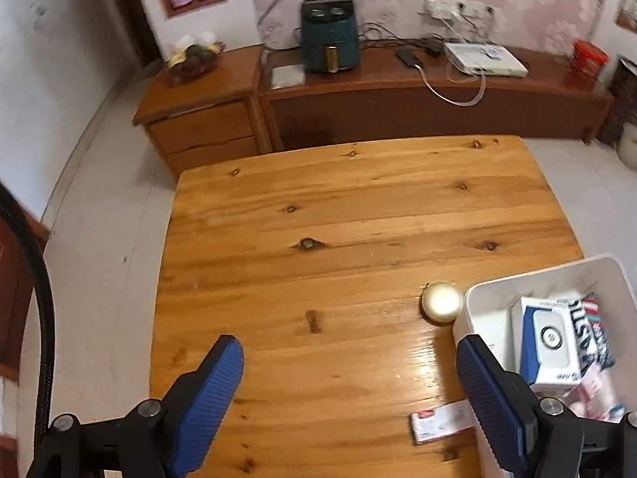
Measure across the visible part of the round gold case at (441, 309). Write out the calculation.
Real size ≈ 5.5 cm
Endpoints: (441, 282), (441, 326)
Size in pixels = 326 − 282 = 44 px
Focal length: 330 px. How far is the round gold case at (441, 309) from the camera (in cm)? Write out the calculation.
Depth = focal length × real size / size in pixels = 330 × 5.5 / 44 = 41.2 cm
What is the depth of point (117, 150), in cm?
160.7
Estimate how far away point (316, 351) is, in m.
0.378
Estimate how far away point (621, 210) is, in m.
1.231
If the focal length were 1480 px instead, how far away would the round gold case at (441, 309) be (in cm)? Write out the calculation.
Depth = focal length × real size / size in pixels = 1480 × 5.5 / 44 = 185.0 cm
